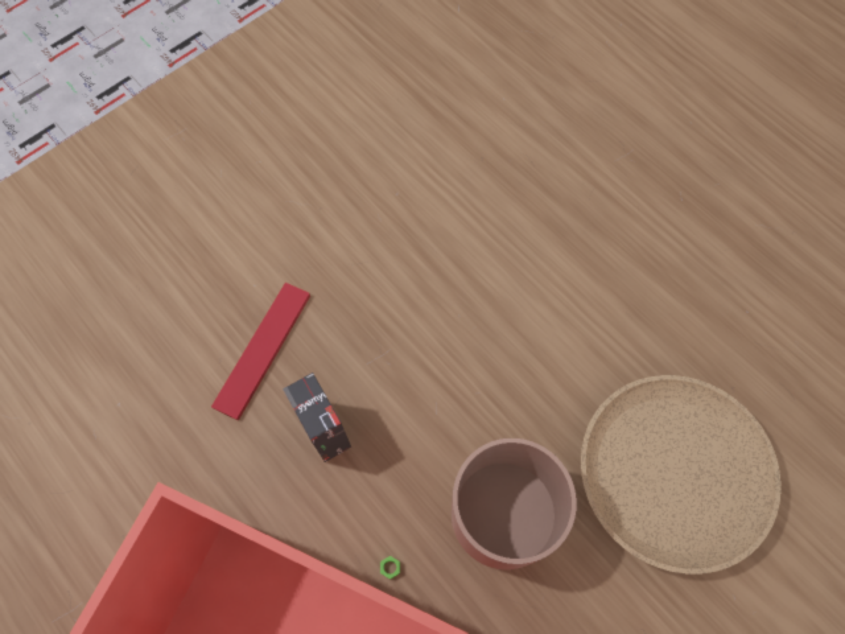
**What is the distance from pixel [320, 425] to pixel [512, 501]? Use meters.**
0.15

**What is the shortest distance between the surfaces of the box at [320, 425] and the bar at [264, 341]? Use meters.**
0.04

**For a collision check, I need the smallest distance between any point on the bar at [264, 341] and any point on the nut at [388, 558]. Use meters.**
0.15

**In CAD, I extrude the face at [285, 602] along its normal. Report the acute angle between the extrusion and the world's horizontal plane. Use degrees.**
90

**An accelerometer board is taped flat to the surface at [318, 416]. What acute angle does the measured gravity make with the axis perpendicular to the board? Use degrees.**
0

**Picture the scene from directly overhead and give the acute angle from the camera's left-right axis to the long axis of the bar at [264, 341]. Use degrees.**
65

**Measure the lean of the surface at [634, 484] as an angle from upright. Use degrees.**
90

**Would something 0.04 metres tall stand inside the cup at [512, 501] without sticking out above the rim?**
yes

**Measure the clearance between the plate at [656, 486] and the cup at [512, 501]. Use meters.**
0.02

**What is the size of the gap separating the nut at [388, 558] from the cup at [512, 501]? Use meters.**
0.04

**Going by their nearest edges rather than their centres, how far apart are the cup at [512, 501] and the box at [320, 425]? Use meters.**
0.08

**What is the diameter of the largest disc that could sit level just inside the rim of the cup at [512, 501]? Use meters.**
0.07

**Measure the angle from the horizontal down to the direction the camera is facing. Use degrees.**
68

